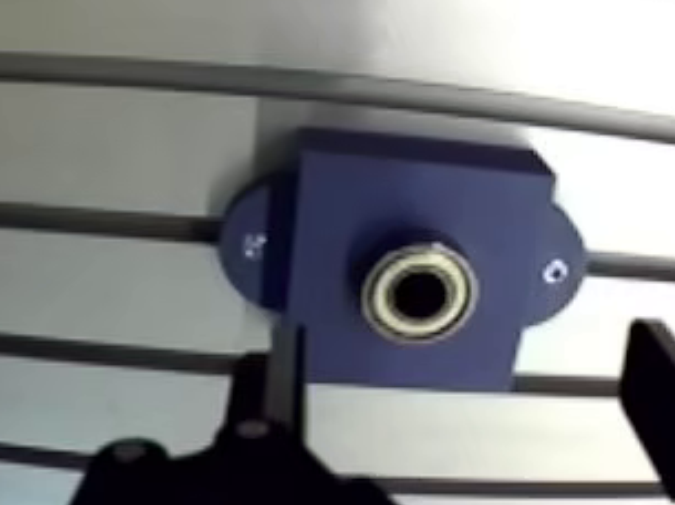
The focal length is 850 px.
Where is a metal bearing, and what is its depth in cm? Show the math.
Pixel: (421, 277)
Edge pixels: (361, 293), (476, 293)
Size in the image = 476 - 361 = 115 px
Real size: about 3.4 cm
Distance = focal length * real size / size in the image = 850 * 3.4 / 115 = 25.1 cm
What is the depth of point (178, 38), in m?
0.24
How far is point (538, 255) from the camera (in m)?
0.27
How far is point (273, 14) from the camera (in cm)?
24.2
